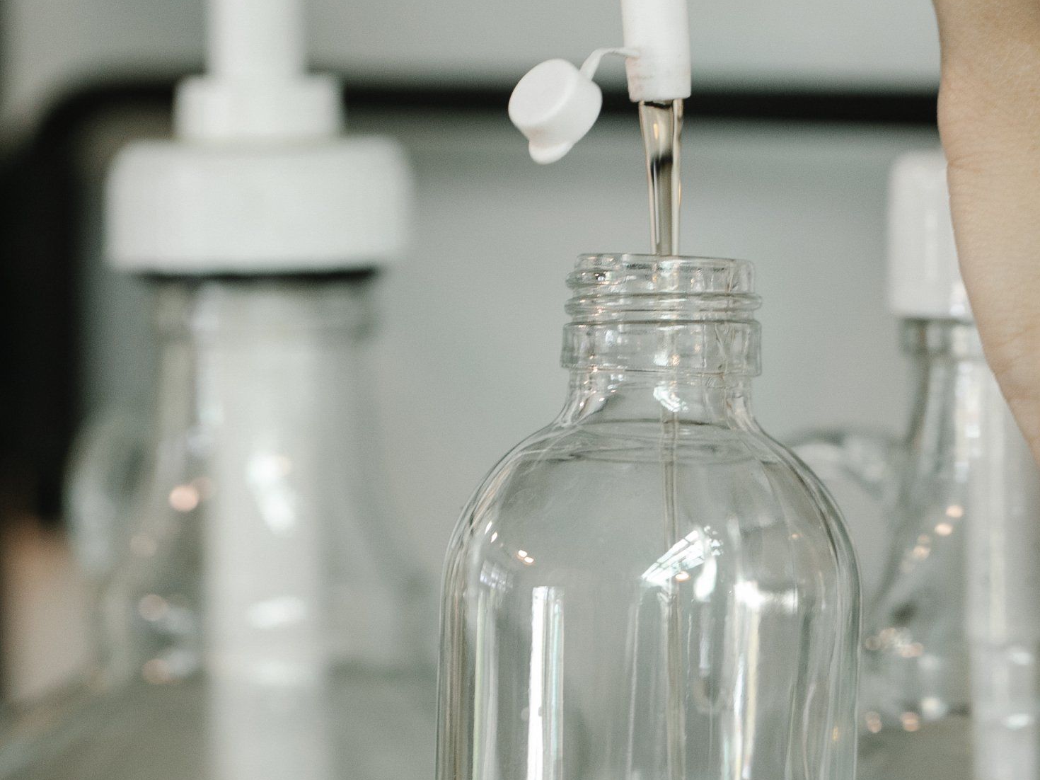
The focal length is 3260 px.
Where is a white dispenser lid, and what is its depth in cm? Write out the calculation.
Pixel: (921, 242)
Endpoints: (913, 151), (929, 318)
Apparent size = sqrt((929 - 913)**2 + (318 - 151)**2) = 168 px
Actual size ~ 3.2 cm
Distance = focal length * actual size / apparent size = 3260 * 3.2 / 168 = 62.1 cm
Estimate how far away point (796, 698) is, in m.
0.587
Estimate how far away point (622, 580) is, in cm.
57.2
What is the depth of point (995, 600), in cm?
62.4
